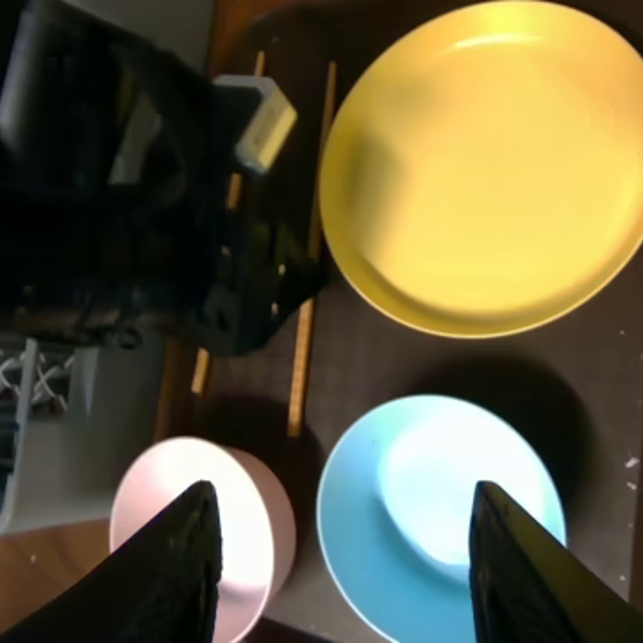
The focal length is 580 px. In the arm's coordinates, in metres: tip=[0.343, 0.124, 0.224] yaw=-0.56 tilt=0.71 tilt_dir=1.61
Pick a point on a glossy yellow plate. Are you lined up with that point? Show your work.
Glossy yellow plate: pixel (495, 172)
Where the gripper would land, going straight down: (529, 447)
Offset right in the picture ≈ -0.014 m
Offset up in the picture ≈ 0.148 m
Picture right, in the arm's axes = (cos(yaw), sin(yaw)) = (cos(-0.56), sin(-0.56)) = (0.847, -0.531)
Picture up, in the arm's axes = (-sin(yaw), cos(yaw)) = (0.531, 0.847)
Move = offset right × picture right + offset up × picture up = -0.014 × (0.847, -0.531) + 0.148 × (0.531, 0.847) = (0.067, 0.133) m
Target = tip + move = (0.343, 0.124) + (0.067, 0.133) = (0.410, 0.257) m
Length of the move = √(0.067² + 0.133²) = 0.149 m
Lined up (within 0.02 m)? 0.149 ≥ 0.02, so no
